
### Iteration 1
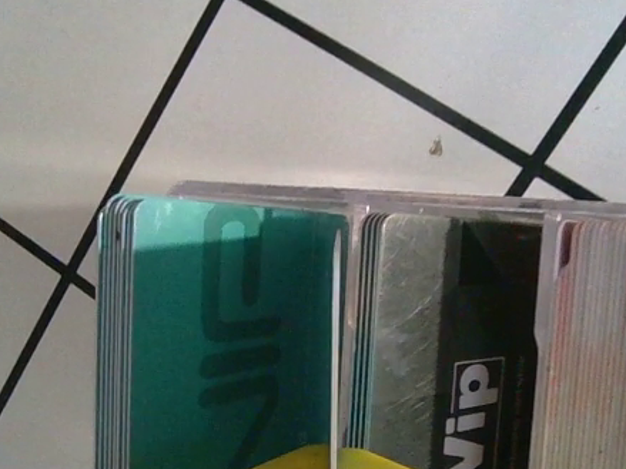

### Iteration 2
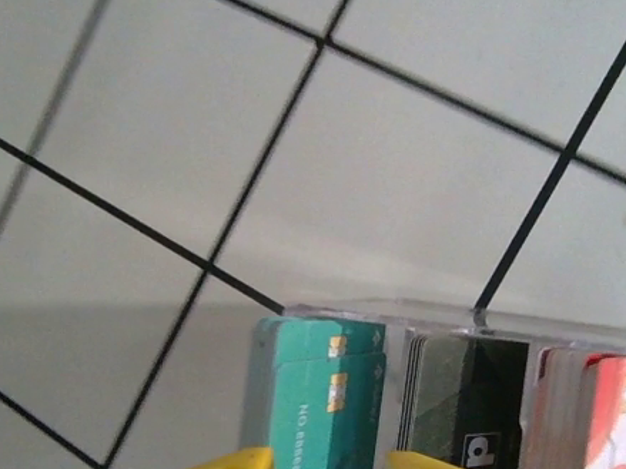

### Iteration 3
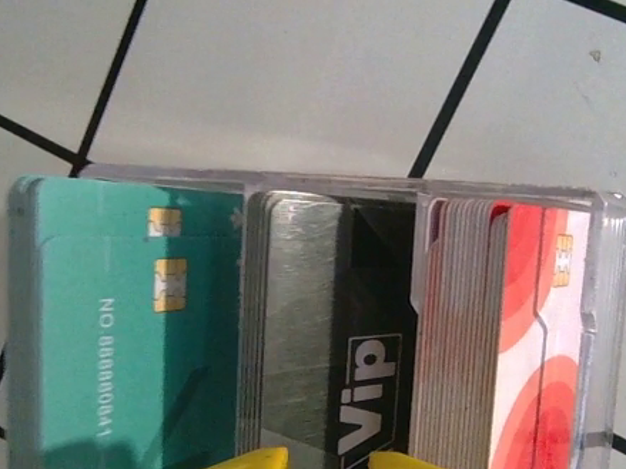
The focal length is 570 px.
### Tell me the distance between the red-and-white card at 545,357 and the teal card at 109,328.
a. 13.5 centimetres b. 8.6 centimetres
b.

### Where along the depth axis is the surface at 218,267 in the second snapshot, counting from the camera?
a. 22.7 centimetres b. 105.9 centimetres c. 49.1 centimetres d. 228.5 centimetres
a.

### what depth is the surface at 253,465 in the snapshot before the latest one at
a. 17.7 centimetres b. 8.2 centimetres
b.

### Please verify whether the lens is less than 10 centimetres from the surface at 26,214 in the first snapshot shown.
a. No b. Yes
a.

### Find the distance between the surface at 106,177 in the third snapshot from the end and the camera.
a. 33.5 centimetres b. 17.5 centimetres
b.

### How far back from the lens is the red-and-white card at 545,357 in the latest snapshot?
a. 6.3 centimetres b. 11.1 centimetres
b.

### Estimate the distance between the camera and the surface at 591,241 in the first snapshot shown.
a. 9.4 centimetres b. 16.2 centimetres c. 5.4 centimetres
a.

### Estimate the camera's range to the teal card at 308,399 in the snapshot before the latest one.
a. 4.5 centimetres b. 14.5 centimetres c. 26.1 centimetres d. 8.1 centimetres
b.

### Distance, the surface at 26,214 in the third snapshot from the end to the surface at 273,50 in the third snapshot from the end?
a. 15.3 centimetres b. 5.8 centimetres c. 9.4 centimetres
c.

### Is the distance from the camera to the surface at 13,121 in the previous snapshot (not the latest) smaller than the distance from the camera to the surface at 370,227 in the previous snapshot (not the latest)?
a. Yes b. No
b.

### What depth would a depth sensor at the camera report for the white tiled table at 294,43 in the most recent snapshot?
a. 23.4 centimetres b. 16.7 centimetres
b.

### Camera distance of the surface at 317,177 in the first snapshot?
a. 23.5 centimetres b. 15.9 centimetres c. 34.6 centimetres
b.

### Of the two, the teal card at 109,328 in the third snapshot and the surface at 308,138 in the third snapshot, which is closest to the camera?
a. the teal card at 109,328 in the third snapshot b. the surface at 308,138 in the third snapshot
a.

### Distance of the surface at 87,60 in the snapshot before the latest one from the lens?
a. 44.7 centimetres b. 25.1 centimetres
b.

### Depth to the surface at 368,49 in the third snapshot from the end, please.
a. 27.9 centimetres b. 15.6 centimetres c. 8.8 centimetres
b.

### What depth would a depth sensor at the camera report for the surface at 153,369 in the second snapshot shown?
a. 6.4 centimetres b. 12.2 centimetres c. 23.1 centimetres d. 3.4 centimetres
c.

